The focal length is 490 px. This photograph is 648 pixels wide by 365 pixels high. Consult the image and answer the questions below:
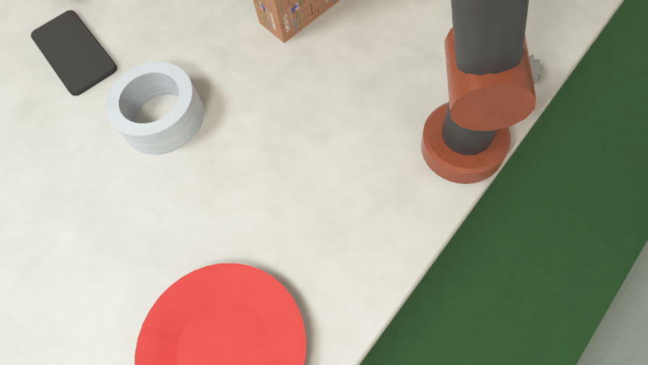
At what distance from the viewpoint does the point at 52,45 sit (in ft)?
2.336

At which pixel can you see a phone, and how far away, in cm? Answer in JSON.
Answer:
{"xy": [74, 52], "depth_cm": 70.3}

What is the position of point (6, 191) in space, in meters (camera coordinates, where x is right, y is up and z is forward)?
(-0.401, -0.011, 0.623)

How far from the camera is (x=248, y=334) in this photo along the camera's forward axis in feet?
1.701

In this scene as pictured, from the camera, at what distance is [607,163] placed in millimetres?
1254

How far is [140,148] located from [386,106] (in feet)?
1.032

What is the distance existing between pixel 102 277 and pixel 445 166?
1.343ft

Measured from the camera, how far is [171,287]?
531 millimetres

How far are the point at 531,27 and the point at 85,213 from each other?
2.051 feet

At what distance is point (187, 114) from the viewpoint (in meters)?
0.600

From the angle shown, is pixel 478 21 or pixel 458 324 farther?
pixel 458 324

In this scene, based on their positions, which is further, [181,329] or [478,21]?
[181,329]

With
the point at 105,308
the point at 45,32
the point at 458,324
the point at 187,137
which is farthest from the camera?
the point at 458,324

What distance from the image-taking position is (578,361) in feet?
3.484

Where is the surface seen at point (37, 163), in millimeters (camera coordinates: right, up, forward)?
(-370, 25, 637)

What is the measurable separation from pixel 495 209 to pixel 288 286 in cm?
83.0

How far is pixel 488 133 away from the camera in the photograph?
514 millimetres

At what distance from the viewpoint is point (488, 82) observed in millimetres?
418
